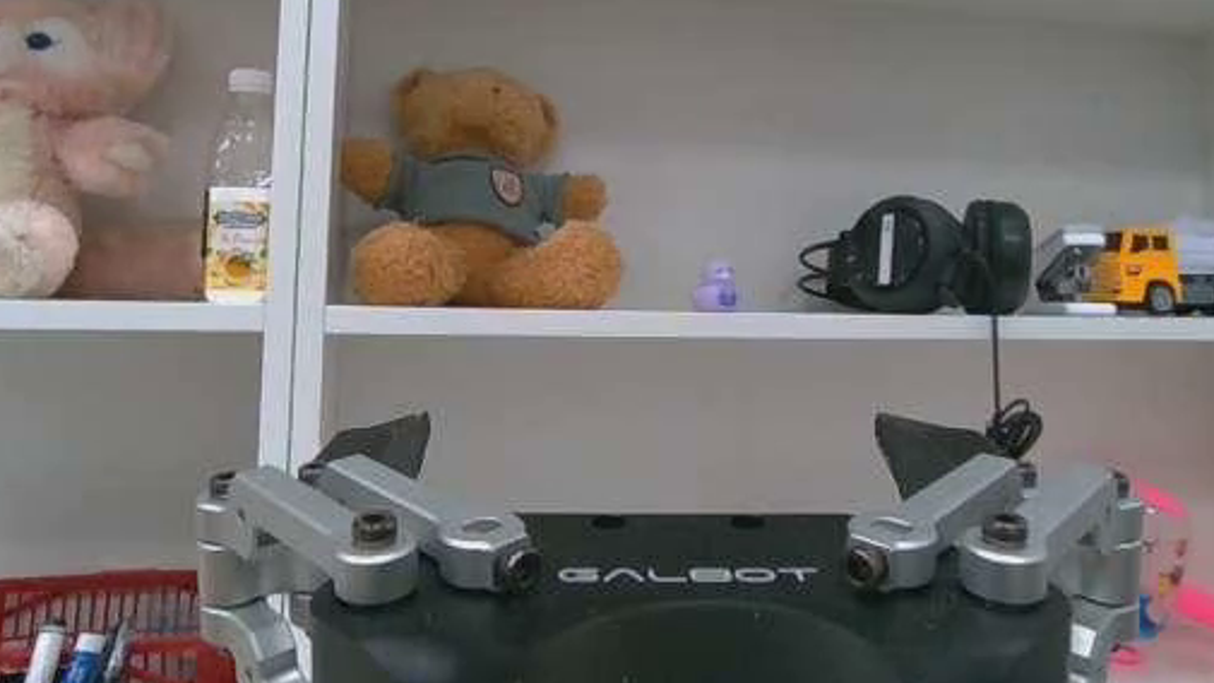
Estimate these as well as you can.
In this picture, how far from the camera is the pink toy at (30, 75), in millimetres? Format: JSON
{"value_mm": 704}
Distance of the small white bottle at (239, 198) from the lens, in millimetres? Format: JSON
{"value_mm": 645}
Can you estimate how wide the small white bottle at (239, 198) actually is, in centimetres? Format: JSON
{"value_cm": 4.3}
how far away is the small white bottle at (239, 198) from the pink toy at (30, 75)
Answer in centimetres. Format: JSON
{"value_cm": 21.3}
